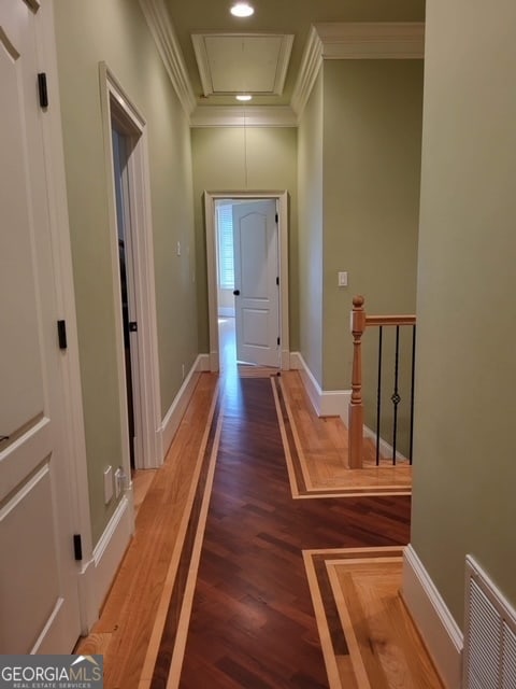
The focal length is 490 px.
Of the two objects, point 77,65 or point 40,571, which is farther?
point 77,65

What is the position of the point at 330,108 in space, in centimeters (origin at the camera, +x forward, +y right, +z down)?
(392, 58, -190)

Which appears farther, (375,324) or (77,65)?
(375,324)

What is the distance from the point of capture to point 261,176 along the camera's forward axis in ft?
18.8

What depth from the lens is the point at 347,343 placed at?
419 cm

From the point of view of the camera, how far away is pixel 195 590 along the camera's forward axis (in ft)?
6.65

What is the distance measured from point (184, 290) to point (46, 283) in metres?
3.31

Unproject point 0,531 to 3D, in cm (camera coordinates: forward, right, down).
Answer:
(123, -65, 47)

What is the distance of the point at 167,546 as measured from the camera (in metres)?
2.36

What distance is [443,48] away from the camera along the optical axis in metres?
1.51

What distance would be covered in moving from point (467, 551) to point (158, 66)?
3.65 metres

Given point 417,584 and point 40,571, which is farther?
point 417,584

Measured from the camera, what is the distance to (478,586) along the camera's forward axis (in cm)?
129

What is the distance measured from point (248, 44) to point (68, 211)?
2937 mm

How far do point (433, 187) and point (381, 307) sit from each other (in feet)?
8.55

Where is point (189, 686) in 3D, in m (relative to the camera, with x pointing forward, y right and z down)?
(1.56, -0.22, 1.09)

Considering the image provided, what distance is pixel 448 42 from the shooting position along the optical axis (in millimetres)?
1469

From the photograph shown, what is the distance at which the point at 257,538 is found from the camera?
2.41m

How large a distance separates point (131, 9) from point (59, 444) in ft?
8.04

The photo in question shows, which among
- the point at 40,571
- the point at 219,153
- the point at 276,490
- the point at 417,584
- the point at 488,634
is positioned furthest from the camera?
the point at 219,153

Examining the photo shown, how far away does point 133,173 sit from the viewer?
295 centimetres

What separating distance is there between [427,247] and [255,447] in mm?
2293

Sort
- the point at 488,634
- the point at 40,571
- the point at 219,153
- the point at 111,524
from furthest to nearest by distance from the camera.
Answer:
the point at 219,153, the point at 111,524, the point at 40,571, the point at 488,634
